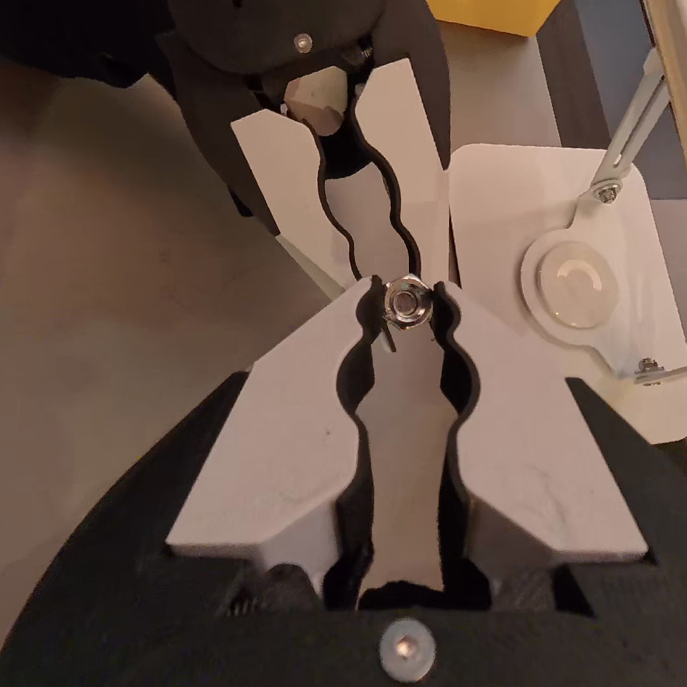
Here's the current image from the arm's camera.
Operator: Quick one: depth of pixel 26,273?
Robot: 27.9 cm.
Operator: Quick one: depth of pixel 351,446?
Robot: 8.0 cm.
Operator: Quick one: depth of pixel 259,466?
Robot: 7.8 cm.
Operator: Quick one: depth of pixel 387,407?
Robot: 28.2 cm.
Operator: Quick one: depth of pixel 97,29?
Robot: 23.4 cm.
